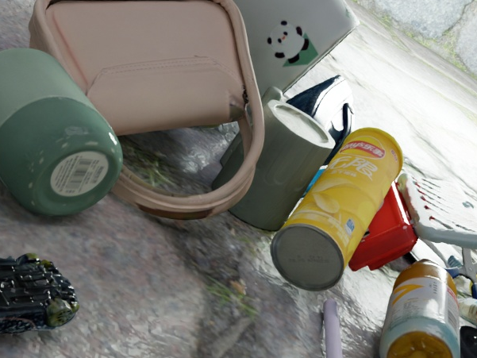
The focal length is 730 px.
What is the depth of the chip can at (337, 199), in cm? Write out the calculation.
Opposite edges: (380, 129), (291, 284)
Actual span parallel to the image plane ≈ 17.7 cm
Span in the image = √((380 - 291)² + (284 - 129)²) = 179 px
Distance = focal length · actual span / span in the image = 730 · 17.7 / 179 = 72.2 cm
